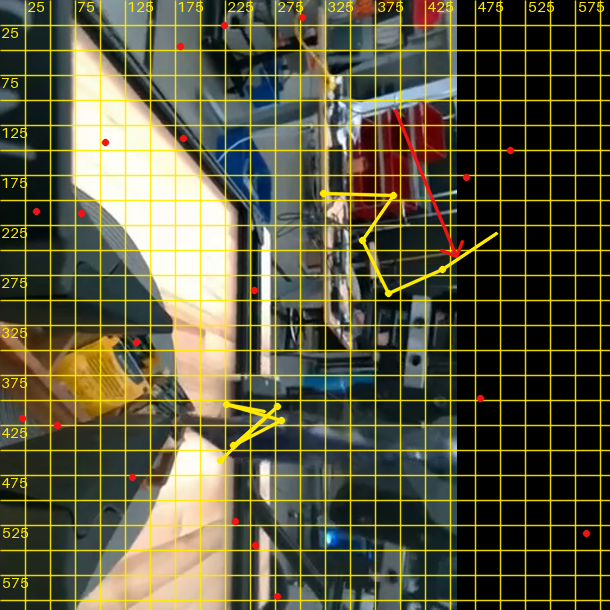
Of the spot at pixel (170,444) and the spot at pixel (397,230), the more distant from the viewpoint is the spot at pixel (397,230).
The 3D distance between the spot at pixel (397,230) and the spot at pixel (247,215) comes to 4.51 meters.
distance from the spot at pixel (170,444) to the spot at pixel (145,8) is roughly 2.49 meters
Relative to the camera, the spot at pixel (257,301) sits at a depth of 0.79 meters.
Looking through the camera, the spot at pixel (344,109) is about 2.50 meters away.
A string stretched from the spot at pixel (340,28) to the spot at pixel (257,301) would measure 2.36 meters.
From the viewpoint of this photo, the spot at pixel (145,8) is 2.22 meters away.
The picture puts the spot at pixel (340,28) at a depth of 2.47 meters.
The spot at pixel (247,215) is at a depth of 0.78 meters.
